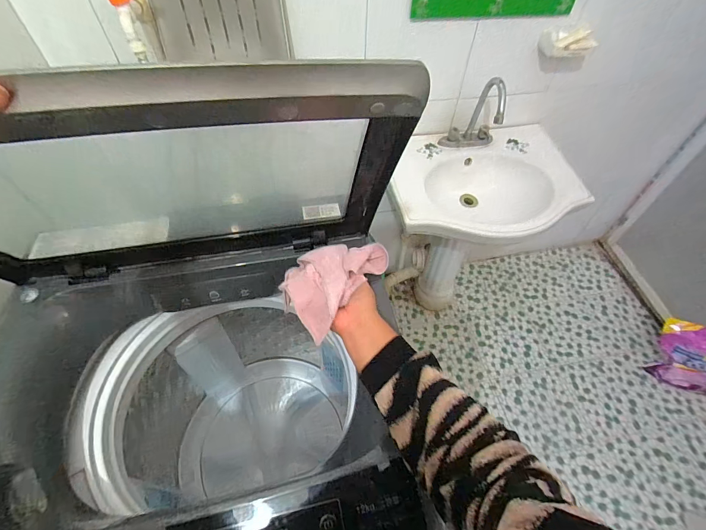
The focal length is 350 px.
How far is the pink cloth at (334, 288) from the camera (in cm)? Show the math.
Edge pixels: (379, 243), (304, 327)
True size ≈ 16.6 cm
Size in the image = √((379 - 304)² + (327 - 243)²) = 113 px
Depth = focal length × true size / size in the image = 350 × 16.6 / 113 = 51.4 cm
